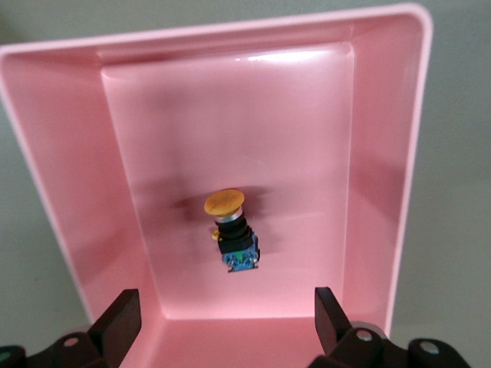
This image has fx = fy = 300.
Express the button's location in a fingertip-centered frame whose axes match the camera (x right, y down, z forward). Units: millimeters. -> (-5, -16, 123)
